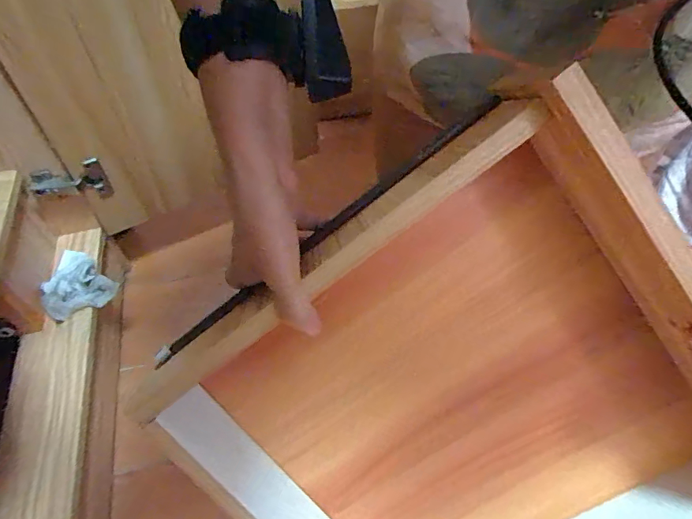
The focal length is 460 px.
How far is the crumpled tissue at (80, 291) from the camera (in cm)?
65.4
